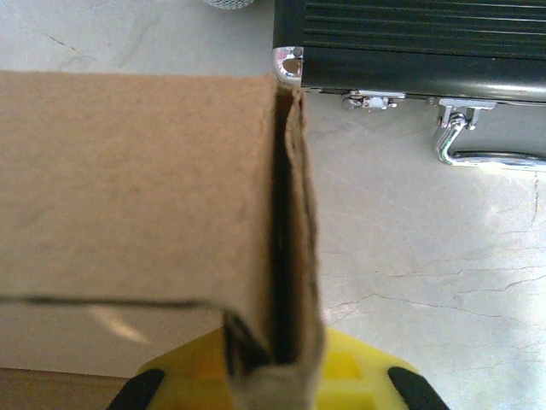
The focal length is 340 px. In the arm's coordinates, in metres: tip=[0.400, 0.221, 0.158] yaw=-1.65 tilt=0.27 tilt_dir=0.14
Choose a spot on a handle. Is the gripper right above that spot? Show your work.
Handle: at (522, 161)
Where the gripper would land: (285, 216)
Offset right in the image: about 0.145 m
Offset up in the image: about 0.038 m
Image right, in the arm's axes = (cos(yaw), sin(yaw)) = (cos(-1.65), sin(-1.65)) = (-0.079, -0.997)
Image up, in the arm's axes = (-sin(yaw), cos(yaw)) = (0.997, -0.079)
Move = offset right * image right + offset up * image up = 0.145 * (-0.079, -0.997) + 0.038 * (0.997, -0.079) = (0.026, -0.148) m
Goal = tip + move = (0.400, 0.221) + (0.026, -0.148) = (0.426, 0.073) m
Length of the move = sqrt(0.026^2 + (-0.148)^2) = 0.150 m
Lined up (within 0.02 m)? 0.150 >= 0.02, so no
